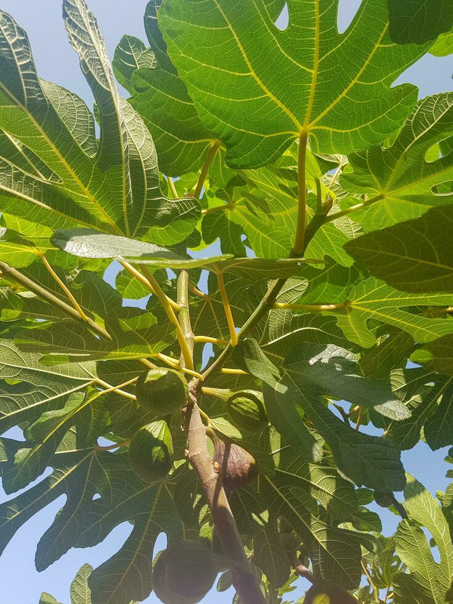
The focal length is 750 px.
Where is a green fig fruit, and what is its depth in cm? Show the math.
Pixel: (151, 452)
Opposite edges: (147, 482), (156, 421)
Apparent span = sqrt((156 - 147)^2 + (482 - 421)^2) = 62 px
True span ≈ 4.7 cm
Distance from the camera = focal length * true span / apparent span = 750 * 4.7 / 62 = 56.9 cm
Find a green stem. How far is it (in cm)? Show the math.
Pixel: (185, 315)
Opposite edges: (182, 270), (189, 368)
Apparent span = sqrt((189 - 182)^2 + (368 - 270)^2) = 98 px
True span ≈ 8.3 cm
Distance from the camera = focal length * true span / apparent span = 750 * 8.3 / 98 = 63.5 cm
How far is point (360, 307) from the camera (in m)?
0.64
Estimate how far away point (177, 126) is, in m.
0.64
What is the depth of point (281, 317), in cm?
66.6
